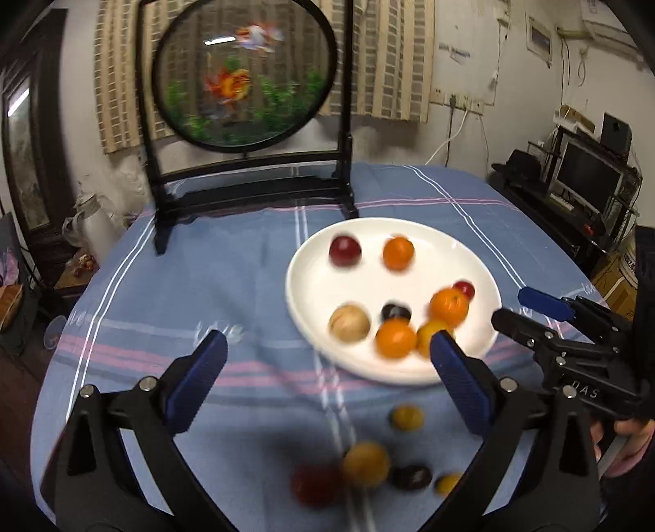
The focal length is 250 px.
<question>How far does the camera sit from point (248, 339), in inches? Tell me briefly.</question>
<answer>In camera coordinates, point (248, 339) has a depth of 9.1 in.</answer>
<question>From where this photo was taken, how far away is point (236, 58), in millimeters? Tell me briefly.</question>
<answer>In camera coordinates, point (236, 58) has a depth of 266 mm.</answer>
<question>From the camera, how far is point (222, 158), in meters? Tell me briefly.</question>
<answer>From the lens, point (222, 158) is about 0.942 m away.</answer>
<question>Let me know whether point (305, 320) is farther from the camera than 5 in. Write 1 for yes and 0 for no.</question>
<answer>1</answer>
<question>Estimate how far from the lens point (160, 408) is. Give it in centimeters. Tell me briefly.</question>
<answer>The estimated depth of point (160, 408) from the camera is 5.7 cm.</answer>
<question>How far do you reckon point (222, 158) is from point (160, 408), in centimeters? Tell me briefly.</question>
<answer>A straight line from point (222, 158) to point (160, 408) would be 107.9 cm long.</answer>
